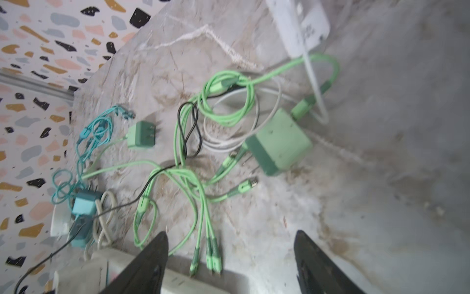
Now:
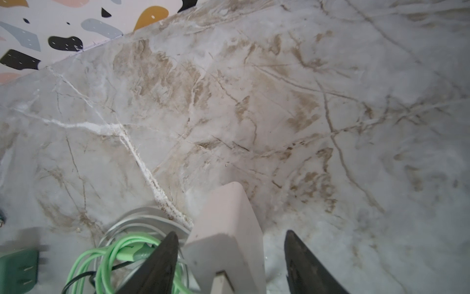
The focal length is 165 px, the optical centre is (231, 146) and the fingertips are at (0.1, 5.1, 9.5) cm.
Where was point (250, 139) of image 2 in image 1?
out of view
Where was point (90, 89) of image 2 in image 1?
[185, 12]
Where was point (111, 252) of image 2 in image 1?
[205, 87]
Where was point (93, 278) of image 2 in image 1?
[196, 104]
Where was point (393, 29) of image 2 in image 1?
out of view
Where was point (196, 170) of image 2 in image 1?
[265, 28]
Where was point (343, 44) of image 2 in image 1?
out of view
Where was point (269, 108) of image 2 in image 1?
out of view
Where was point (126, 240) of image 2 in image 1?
[217, 76]
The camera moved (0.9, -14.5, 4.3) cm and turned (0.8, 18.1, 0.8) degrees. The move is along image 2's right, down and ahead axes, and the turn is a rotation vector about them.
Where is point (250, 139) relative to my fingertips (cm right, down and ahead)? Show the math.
In image 1: out of view, so can't triangulate
Depth by eye: about 14.2 cm
Right of the camera = (x - centre x) * depth / focal length = (250 - 231) * 14.2 / 165 = 1.6 cm
Down from the camera = (y - centre y) * depth / focal length = (139 - 146) * 14.2 / 165 = -0.6 cm
Offset = (right, down, depth) - fingertips = (1.6, -0.6, 14.2) - (0.1, 5.1, 9.5) = (1.5, -5.7, 4.7) cm
Would the fingertips close on that exact spot? no
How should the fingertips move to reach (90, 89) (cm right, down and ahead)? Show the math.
In image 1: (185, 12)
Lens distortion: small, but non-square pixels can throw off triangulation
Depth by eye: about 20.9 cm
Right of the camera: about -17.9 cm
Down from the camera: about -6.7 cm
Offset = (right, down, depth) - fingertips = (-17.9, -6.7, 20.9) - (0.1, 5.1, 9.5) = (-18.0, -11.8, 11.4) cm
Would the fingertips close on that exact spot? no
